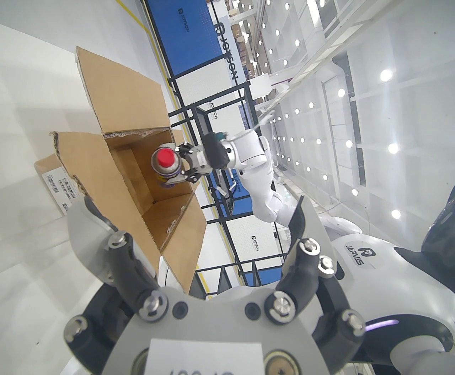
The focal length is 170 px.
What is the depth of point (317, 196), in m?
5.55
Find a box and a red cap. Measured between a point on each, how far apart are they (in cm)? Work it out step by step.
Box: at (108, 166), depth ≈ 23.4 cm
Red cap: at (165, 155), depth ≈ 35.6 cm
Offset across the image ≈ 5.8 cm
Depth offset = 35.6 - 23.4 = 12.2 cm
Total distance = sqrt(offset across the image^2 + depth offset^2) = sqrt(5.8^2 + 12.2^2) = 13.5 cm
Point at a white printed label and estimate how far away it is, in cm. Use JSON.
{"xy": [169, 357], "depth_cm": 4.6}
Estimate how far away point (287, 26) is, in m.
4.13
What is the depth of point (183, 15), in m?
2.58
